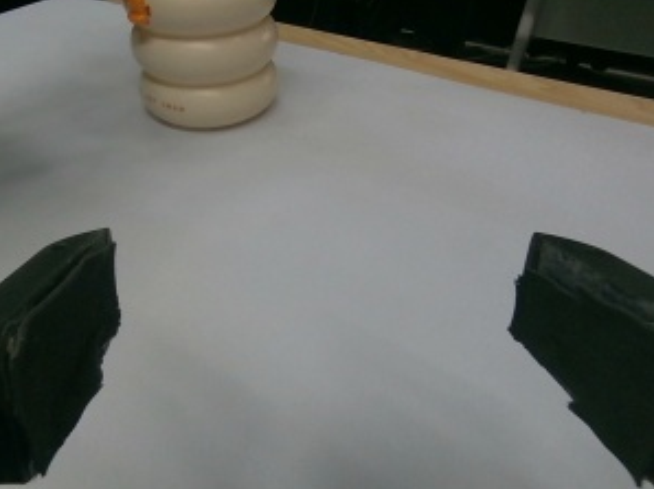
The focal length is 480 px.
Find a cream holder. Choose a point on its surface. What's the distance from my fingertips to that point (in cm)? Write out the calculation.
Where the fingertips would meet: at (304, 257), depth ≈ 11.2 cm
Cream holder: at (205, 31), depth ≈ 29.0 cm
Forward = object depth - fingertip depth = 29.0 - 11.2 = 17.8 cm
Right of the fingertips ≈ -4.6 cm
Down from the fingertips ≈ -12.7 cm
Straight-line distance = sqrt(forward^2 + right^2 + down^2) = sqrt(17.8^2 + (-4.6)^2 + (-12.7)^2) = 22.3 cm
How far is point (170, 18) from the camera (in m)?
0.284
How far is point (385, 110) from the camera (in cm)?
35.6
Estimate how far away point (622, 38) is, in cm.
137.3
